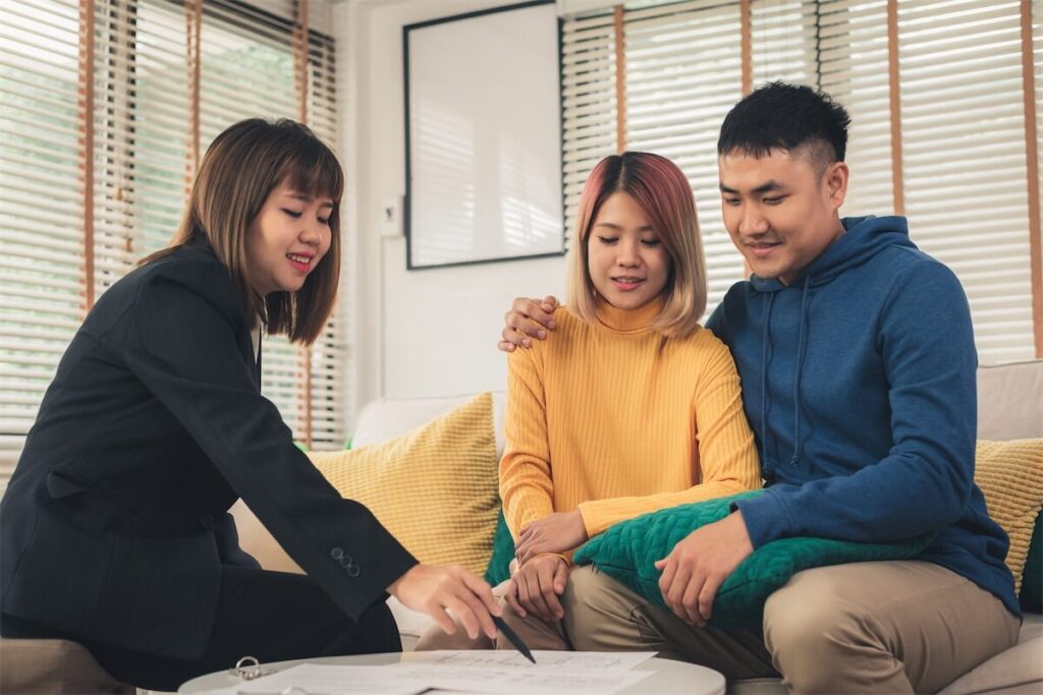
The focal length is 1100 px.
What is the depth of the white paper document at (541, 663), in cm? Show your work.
Endpoints: (401, 660), (647, 660)
Physical size: about 30.7 cm
Size in pixels = 647 - 401 = 246 px
Distance = focal length * physical size / size in pixels = 1100 * 30.7 / 246 = 137.3 cm
